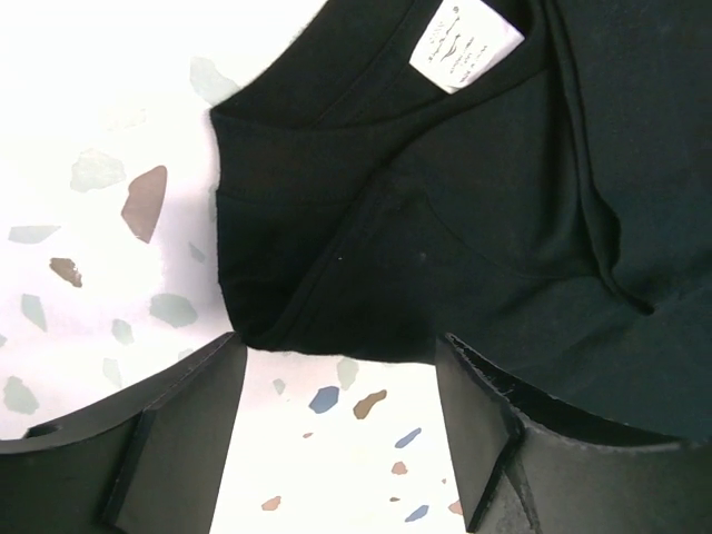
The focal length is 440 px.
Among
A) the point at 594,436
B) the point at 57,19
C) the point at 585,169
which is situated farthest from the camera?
the point at 585,169

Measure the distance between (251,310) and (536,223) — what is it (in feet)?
0.404

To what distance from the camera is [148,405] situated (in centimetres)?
8.6

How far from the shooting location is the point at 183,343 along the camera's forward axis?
170 millimetres

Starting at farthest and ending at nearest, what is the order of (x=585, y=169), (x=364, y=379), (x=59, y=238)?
(x=364, y=379)
(x=585, y=169)
(x=59, y=238)

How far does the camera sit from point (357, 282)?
17.1 cm

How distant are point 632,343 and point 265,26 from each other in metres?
0.220

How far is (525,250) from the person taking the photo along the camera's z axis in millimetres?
187

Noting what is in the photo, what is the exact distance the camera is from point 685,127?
189 mm

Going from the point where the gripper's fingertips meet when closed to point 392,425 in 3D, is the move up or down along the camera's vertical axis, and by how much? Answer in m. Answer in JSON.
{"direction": "down", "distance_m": 0.052}

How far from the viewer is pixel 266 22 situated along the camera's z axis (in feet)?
0.453

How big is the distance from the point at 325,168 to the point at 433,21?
0.208ft

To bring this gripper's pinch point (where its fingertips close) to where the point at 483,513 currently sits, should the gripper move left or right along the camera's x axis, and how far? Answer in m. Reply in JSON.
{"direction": "right", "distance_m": 0.034}

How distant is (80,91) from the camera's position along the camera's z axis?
0.431 ft

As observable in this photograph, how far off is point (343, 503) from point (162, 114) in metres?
0.200

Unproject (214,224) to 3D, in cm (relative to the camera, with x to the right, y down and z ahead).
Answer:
(-5.4, -1.7, 15.7)

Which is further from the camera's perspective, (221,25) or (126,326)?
(126,326)

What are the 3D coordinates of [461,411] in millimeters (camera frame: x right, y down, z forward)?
(26, 37, 114)

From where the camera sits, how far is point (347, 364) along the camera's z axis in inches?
7.65

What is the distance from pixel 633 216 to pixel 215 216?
176 mm

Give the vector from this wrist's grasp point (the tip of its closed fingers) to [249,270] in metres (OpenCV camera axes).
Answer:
(-0.034, -0.024, 0.014)

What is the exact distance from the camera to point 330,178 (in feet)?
0.519

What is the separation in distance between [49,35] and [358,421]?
0.186 metres

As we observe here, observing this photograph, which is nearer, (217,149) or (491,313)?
(217,149)

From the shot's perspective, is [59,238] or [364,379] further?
[364,379]

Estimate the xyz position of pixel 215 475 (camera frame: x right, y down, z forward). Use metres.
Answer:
(-0.040, 0.056, 0.117)

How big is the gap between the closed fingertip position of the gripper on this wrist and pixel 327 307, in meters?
0.025
